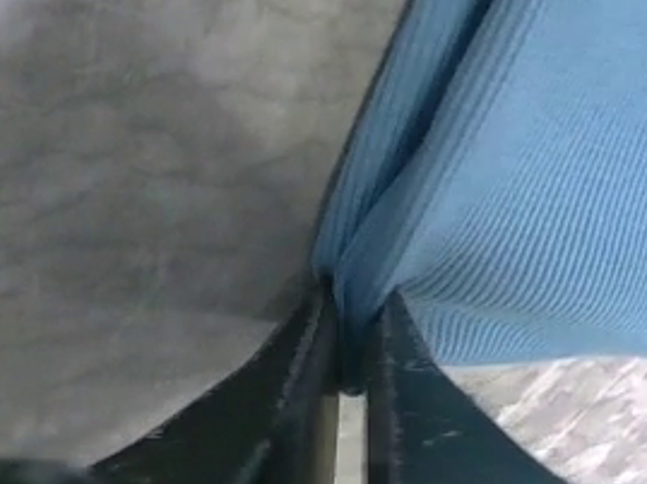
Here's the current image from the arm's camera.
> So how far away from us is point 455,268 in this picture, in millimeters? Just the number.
145
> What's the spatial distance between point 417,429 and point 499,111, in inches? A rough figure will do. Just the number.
2
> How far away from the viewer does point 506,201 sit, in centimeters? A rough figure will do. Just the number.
14
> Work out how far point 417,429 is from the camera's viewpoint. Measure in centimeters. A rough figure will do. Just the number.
9
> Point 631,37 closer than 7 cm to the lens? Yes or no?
No
